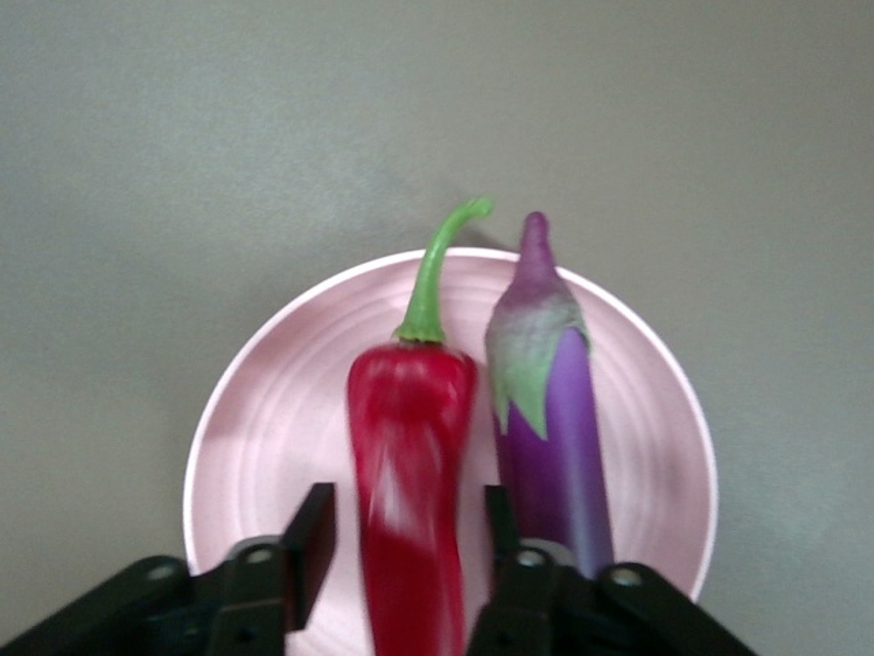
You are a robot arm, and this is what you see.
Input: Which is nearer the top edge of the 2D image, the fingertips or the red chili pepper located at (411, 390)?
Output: the red chili pepper located at (411, 390)
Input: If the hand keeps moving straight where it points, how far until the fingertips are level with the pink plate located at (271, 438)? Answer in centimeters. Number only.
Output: 4.1
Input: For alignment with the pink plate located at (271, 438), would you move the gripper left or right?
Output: left
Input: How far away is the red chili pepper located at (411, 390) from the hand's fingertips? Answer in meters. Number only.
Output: 0.045
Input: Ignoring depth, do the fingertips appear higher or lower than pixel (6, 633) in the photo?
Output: higher
